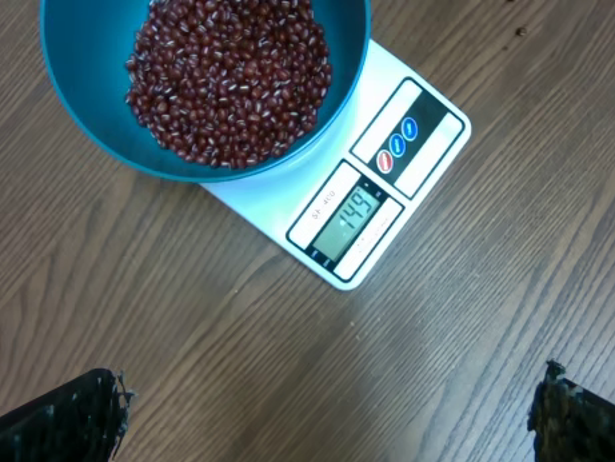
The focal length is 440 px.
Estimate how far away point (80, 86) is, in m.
0.234
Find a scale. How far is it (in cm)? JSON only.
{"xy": [332, 204], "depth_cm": 29.9}
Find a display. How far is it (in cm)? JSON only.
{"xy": [359, 207], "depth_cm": 30.1}
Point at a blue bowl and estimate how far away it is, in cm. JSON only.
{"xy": [88, 27], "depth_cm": 24.5}
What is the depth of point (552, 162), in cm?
32.1
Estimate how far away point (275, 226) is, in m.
0.297
